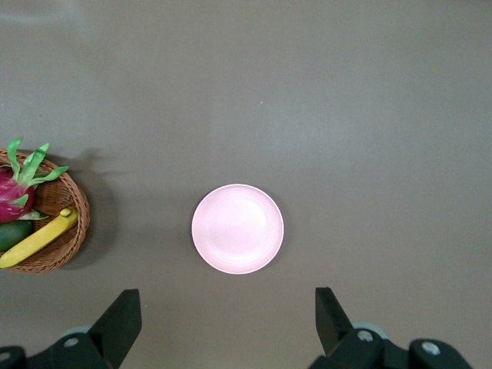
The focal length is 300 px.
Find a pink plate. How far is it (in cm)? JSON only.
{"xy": [238, 223], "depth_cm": 65.2}
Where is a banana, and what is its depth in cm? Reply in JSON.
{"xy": [65, 221], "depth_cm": 60.5}
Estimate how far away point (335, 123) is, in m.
0.637
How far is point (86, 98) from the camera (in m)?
0.642
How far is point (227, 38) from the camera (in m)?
0.625
